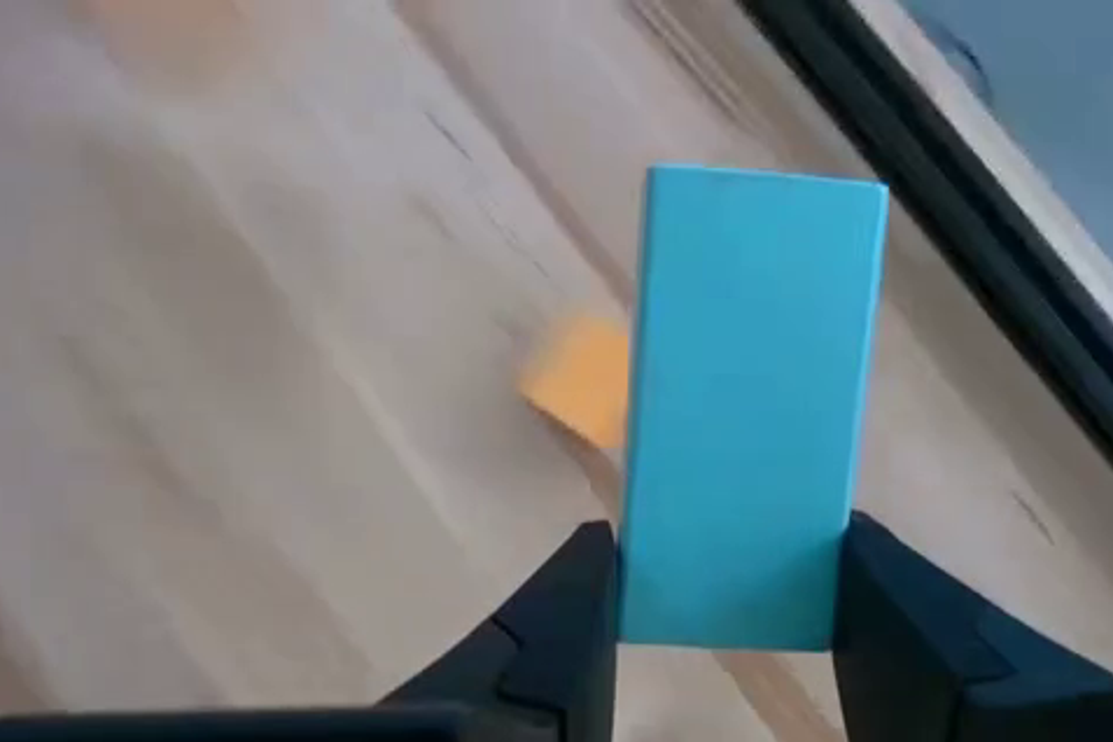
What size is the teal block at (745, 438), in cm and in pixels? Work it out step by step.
Actual size: about 5.6 cm
Endpoints: (728, 647), (768, 173)
Size in the image = sqrt((768 - 728)^2 + (647 - 173)^2) = 476 px
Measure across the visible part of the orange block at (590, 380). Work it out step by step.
Actual size: about 3.1 cm
Endpoints: (563, 422), (623, 330)
Size in the image = sqrt((623 - 563)^2 + (422 - 330)^2) = 110 px
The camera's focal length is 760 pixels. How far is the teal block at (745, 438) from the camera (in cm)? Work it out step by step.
Distance = focal length * actual size / size in the image = 760 * 5.6 / 476 = 8.9 cm
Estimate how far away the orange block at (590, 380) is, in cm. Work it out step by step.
Distance = focal length * actual size / size in the image = 760 * 3.1 / 110 = 21.4 cm
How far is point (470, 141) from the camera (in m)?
0.250
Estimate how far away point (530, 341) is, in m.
0.246
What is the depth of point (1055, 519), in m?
0.243
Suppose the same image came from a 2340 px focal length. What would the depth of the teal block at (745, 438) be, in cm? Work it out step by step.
Distance = focal length * actual size / size in the image = 2340 * 5.6 / 476 = 27.5 cm
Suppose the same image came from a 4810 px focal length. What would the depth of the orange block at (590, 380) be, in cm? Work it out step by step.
Distance = focal length * actual size / size in the image = 4810 * 3.1 / 110 = 135.6 cm
